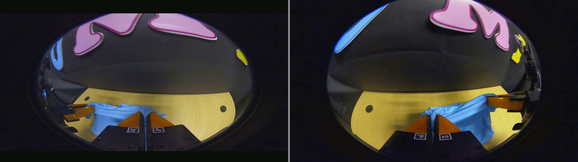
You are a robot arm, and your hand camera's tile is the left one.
> Which object lies further away from the lens, the table at <191, 108> or the surface at <172, 128>?
the table at <191, 108>
> Find the depth of the surface at <105, 93>.
~39.3cm
> What is the distance between the surface at <181, 122> and the table at <191, 108>, measured point to point?
~10.4cm
> Compute the depth of the surface at <181, 122> in camera coordinates.
~21.4cm
> checking depth order, the surface at <185, 110> or the surface at <175, 40> nearer the camera?
the surface at <175, 40>
